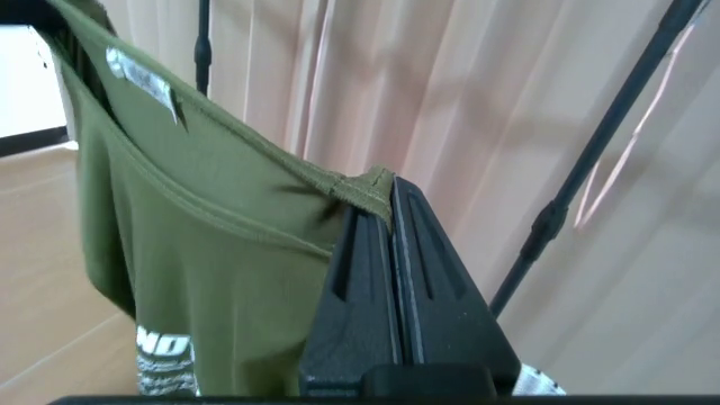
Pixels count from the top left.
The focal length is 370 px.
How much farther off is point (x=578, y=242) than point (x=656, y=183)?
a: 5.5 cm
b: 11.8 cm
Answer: b
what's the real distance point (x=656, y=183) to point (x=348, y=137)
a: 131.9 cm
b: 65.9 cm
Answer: b
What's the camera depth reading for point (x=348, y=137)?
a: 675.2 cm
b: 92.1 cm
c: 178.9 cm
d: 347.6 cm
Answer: b
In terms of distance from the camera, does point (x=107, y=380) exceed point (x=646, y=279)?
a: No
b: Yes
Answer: b
